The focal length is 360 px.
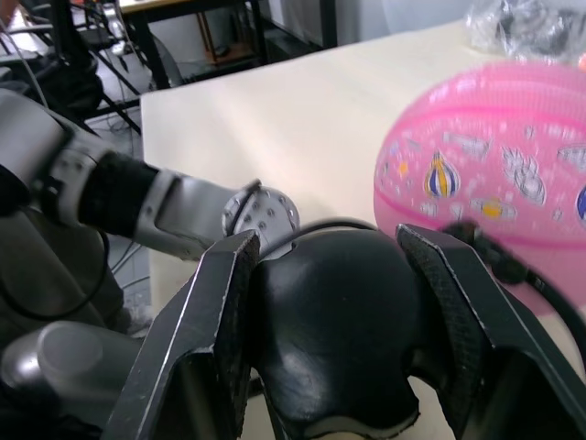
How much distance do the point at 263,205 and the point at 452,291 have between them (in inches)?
7.86

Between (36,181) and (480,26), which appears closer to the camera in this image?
(36,181)

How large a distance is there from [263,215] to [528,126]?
0.167 meters

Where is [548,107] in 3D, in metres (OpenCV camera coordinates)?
(0.136, -0.058, 0.188)

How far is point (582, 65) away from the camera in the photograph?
1.721 feet

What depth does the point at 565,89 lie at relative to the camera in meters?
0.193

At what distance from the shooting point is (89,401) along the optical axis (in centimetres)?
35.5

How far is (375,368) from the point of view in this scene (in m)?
0.063

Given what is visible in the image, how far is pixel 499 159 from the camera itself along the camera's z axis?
18.7 cm

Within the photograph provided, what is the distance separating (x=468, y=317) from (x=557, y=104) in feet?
0.609

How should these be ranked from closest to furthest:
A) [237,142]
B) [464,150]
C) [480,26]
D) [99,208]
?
[464,150]
[99,208]
[237,142]
[480,26]

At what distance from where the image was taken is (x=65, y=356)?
363 millimetres

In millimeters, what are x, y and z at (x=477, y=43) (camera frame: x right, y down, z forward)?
(356, -333, 682)

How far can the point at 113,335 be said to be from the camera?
41.1 cm

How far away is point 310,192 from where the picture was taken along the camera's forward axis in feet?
1.390

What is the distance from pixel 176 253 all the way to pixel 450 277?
9.44 inches

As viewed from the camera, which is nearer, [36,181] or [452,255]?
[452,255]

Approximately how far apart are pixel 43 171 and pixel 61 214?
3.1 cm

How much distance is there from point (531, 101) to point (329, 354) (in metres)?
0.198

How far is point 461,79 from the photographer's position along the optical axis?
0.227m

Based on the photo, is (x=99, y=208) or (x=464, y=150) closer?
(x=464, y=150)

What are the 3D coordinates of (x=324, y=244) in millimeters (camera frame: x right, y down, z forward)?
(7, 6, 82)

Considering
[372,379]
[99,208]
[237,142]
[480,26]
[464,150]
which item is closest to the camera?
[372,379]
